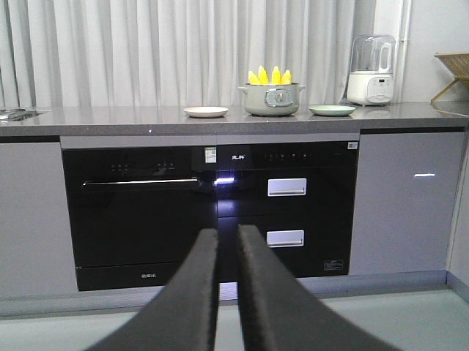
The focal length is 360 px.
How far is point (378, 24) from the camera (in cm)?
198.5
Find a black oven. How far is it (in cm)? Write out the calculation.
Pixel: (142, 201)
Endpoints: (70, 220), (353, 211)
Apparent span = √((353 − 70)² + (220 − 211)²) = 283 px
True span ≈ 117.4 cm
Depth = focal length × true span ÷ apparent span = 360 × 117.4 ÷ 283 = 149.3 cm
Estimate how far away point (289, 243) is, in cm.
159.5
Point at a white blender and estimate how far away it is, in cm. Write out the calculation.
Pixel: (370, 77)
Endpoints: (350, 69), (392, 70)
Apparent span = √((392 − 350)² + (70 − 69)²) = 42 px
True span ≈ 22.4 cm
Depth = focal length × true span ÷ apparent span = 360 × 22.4 ÷ 42 = 192.0 cm
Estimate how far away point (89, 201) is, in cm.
145.3
